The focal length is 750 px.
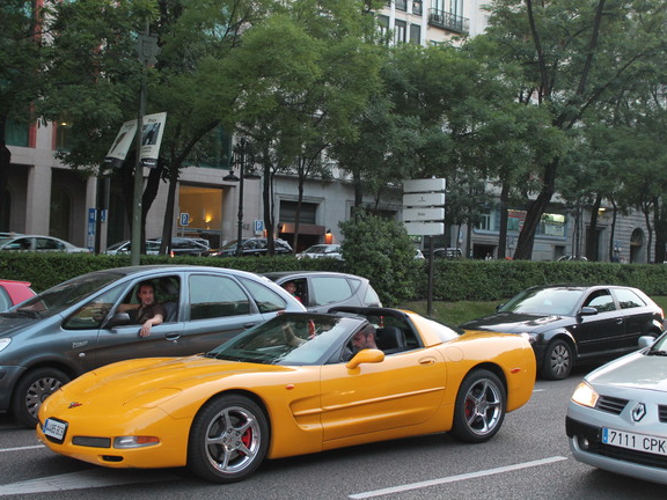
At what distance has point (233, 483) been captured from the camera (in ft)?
17.9

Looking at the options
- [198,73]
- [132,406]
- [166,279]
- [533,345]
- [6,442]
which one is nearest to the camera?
[132,406]

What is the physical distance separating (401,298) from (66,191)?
2701 centimetres

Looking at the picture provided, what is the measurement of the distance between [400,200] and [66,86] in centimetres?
3118

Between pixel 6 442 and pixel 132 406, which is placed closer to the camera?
pixel 132 406

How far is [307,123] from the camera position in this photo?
18675mm

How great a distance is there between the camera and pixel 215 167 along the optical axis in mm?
44533

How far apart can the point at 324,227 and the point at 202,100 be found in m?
33.1

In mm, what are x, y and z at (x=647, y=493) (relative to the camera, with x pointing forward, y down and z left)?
(5485, 1783, -2300)

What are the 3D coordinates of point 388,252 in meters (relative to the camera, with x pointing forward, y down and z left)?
(18.81, 0.07, -1.38)

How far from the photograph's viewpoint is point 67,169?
38438mm

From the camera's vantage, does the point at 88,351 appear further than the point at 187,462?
Yes

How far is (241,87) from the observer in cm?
1635

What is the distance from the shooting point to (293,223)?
159 ft

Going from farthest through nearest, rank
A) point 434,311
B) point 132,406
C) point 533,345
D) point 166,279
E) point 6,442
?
point 434,311, point 533,345, point 166,279, point 6,442, point 132,406

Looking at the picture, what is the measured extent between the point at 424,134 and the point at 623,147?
40.9 feet

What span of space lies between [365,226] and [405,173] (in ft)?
8.52

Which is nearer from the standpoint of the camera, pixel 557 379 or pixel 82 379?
pixel 82 379

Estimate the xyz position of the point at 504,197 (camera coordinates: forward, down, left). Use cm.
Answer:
(3343, -235, -761)

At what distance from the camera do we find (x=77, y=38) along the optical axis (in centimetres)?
1589

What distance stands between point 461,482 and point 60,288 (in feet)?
16.4

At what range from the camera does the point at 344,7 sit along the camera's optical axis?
18.5m

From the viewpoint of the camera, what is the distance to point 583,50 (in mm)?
25601
